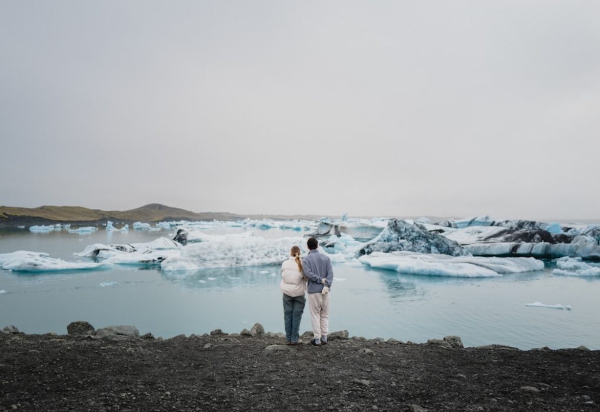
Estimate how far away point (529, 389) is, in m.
3.492
